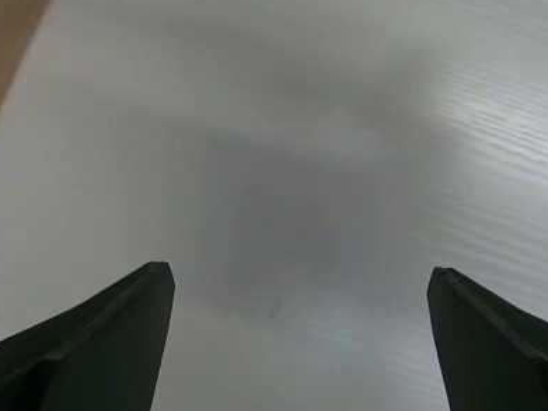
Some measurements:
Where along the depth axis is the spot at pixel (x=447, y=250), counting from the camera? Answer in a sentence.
The range from the camera to the spot at pixel (x=447, y=250) is 24.6 centimeters.
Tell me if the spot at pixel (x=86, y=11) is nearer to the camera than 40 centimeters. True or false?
true
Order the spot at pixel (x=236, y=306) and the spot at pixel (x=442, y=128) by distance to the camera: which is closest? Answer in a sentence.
In the comparison between the spot at pixel (x=236, y=306) and the spot at pixel (x=442, y=128), the closer to the camera is the spot at pixel (x=442, y=128).
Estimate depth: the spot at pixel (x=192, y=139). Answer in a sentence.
The camera sees the spot at pixel (x=192, y=139) at a depth of 26.3 centimeters.
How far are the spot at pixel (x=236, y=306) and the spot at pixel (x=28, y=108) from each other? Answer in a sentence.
Measured in 3D, the distance from the spot at pixel (x=236, y=306) to the spot at pixel (x=28, y=108) is 14.2 centimeters.
